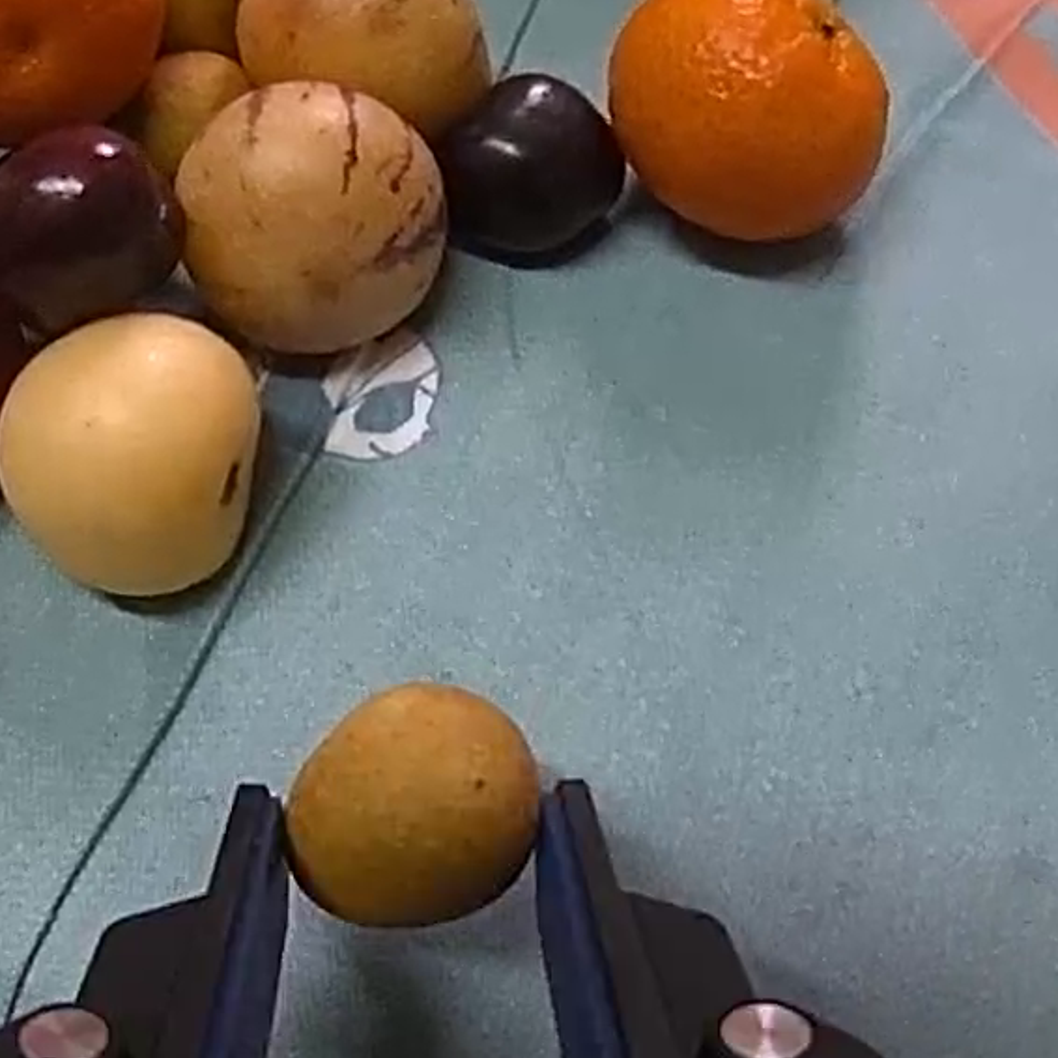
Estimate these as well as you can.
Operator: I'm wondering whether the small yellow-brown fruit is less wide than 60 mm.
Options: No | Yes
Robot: Yes
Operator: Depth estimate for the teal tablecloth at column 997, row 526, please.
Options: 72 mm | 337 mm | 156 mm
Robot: 156 mm
